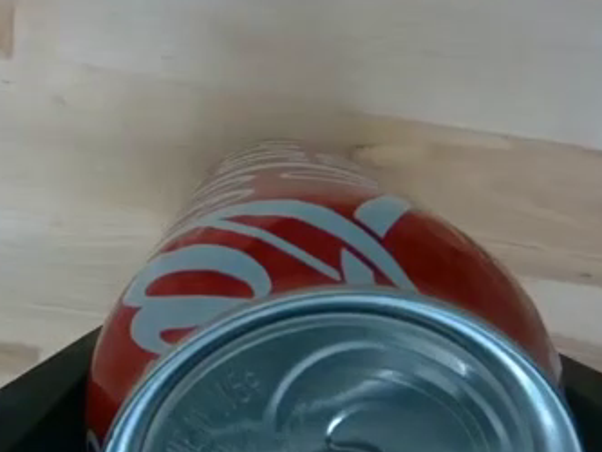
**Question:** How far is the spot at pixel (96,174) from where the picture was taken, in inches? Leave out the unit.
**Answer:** 7

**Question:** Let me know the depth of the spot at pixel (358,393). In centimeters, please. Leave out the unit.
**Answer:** 7

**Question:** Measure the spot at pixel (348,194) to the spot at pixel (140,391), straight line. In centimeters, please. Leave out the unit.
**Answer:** 4

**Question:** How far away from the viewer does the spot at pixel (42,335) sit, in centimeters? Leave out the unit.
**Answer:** 18

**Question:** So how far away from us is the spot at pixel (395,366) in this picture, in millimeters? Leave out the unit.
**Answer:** 69

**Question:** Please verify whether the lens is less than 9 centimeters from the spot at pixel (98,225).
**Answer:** no

